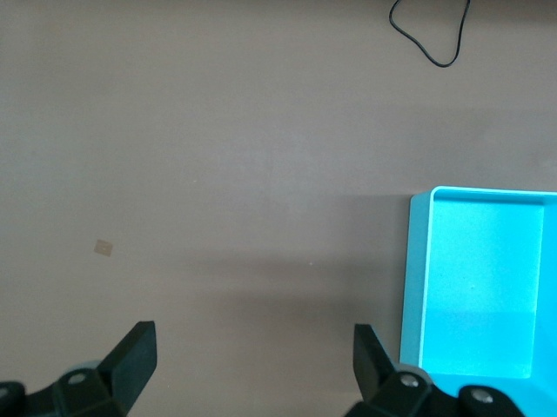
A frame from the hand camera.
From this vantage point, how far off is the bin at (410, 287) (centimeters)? Close to 53.4 centimeters.
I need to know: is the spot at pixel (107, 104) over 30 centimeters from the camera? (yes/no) Yes.
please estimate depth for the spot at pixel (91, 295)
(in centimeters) The depth is 57.6 centimeters.
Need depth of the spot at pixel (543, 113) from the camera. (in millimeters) 553 millimeters or so.
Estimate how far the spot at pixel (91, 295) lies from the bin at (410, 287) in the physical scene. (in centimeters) Roughly 53.4 centimeters in a straight line.
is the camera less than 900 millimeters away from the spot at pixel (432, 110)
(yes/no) Yes.
